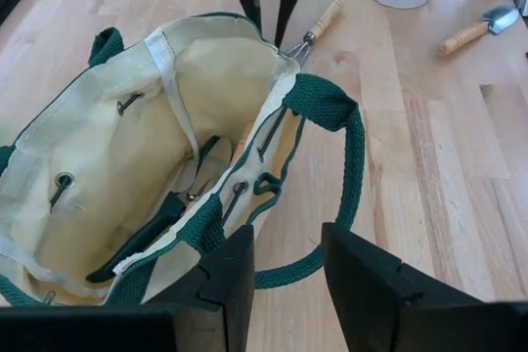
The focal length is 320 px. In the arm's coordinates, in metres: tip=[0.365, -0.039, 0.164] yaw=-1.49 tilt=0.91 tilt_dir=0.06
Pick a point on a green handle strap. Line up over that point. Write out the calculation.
Green handle strap: pixel (317, 101)
Spot straight below the gripper: (272, 285)
Offset right in the image ≈ 0.027 m
Offset up in the image ≈ 0.093 m
Image right, in the arm's axes = (cos(yaw), sin(yaw)) = (cos(-1.49), sin(-1.49)) = (0.081, -0.997)
Image up, in the arm's axes = (-sin(yaw), cos(yaw)) = (0.997, 0.081)
Move = offset right × image right + offset up × image up = 0.027 × (0.081, -0.997) + 0.093 × (0.997, 0.081) = (0.095, -0.019) m
Target = tip + move = (0.365, -0.039) + (0.095, -0.019) = (0.460, -0.058) m
Distance to move = √(0.095² + (-0.019)²) = 0.097 m
Lined up before the move (within 0.02 m)? 0.097 ≥ 0.02, so no
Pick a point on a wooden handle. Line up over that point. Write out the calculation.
Wooden handle: pixel (473, 30)
Spot straight below the gripper: (272, 285)
Offset right in the image ≈ 0.269 m
Offset up in the image ≈ 0.329 m
Image right, in the arm's axes = (cos(yaw), sin(yaw)) = (cos(-1.49), sin(-1.49)) = (0.081, -0.997)
Image up, in the arm's axes = (-sin(yaw), cos(yaw)) = (0.997, 0.081)
Move = offset right × image right + offset up × image up = 0.269 × (0.081, -0.997) + 0.329 × (0.997, 0.081) = (0.350, -0.242) m
Target = tip + move = (0.365, -0.039) + (0.350, -0.242) = (0.715, -0.281) m
Distance to move = √(0.350² + (-0.242)²) = 0.426 m
Lined up before the move (within 0.02 m)? 0.426 ≥ 0.02, so no
